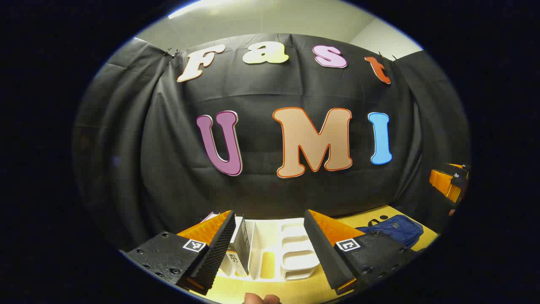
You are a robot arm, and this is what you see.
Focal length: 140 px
[request] distance from camera to the spot at pixel (256, 90) in cm? Use a full sentence.
[reply] The photo places the spot at pixel (256, 90) at a depth of 51.7 centimeters.
[request] Can you tell how far the spot at pixel (193, 158) is from the camera in cm? Use a full sentence.
[reply] The spot at pixel (193, 158) sits 57.5 centimeters from the camera.
[request] Could you estimate how far the spot at pixel (270, 215) is from the camera in cm? Use a full sentence.
[reply] The distance from the camera to the spot at pixel (270, 215) is 57.8 centimeters.
[request] How far is the spot at pixel (193, 158) to the spot at pixel (270, 215) in cm? Use a full sentence.
[reply] The real-world distance between the spot at pixel (193, 158) and the spot at pixel (270, 215) is approximately 48.0 centimeters.
[request] Report the depth value at the spot at pixel (199, 180). (in cm) Use a full sentence.
[reply] The camera sees the spot at pixel (199, 180) at a depth of 57.8 centimeters.
[request] What depth does the camera see the spot at pixel (170, 218) at in cm? Use a full sentence.
[reply] The distance from the camera to the spot at pixel (170, 218) is 52.0 centimeters.
